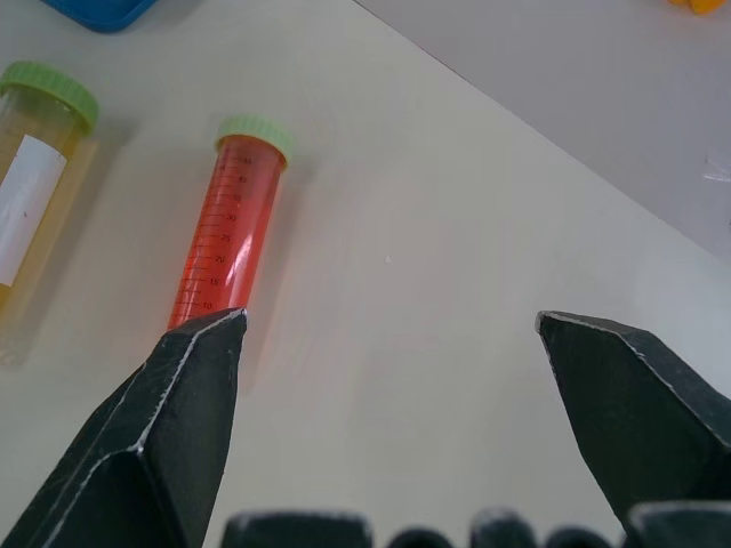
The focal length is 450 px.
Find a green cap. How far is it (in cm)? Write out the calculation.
Location: (255, 126)
Edges: (219, 127), (293, 144)
Span in pixels = sqrt((293 - 219)^2 + (144 - 127)^2) = 76 px
Actual span ≈ 3.4 cm
Depth = focal length * actual span / span in pixels = 450 * 3.4 / 76 = 20.1 cm
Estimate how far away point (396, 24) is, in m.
0.286
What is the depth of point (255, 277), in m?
0.210
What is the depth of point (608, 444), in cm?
7.6
